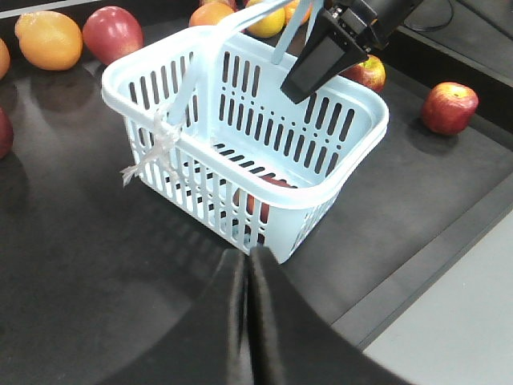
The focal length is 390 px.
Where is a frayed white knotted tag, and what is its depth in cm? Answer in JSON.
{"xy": [166, 135], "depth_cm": 34.9}
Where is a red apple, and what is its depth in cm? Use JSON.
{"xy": [450, 106], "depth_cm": 58.7}
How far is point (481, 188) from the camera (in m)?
0.553
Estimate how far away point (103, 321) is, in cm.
38.5
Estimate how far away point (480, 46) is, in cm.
70.9
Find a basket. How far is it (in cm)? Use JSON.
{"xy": [316, 156], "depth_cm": 50.4}
